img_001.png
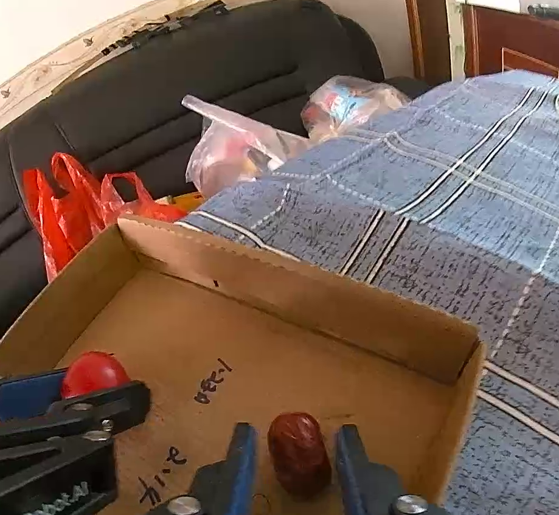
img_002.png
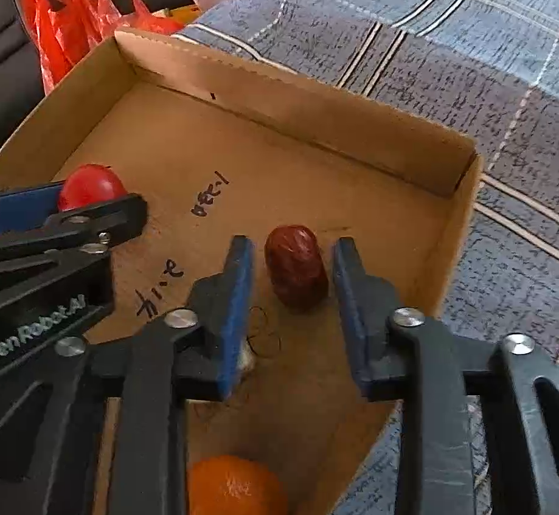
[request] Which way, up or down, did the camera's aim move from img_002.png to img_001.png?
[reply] up
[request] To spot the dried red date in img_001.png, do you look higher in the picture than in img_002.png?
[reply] no
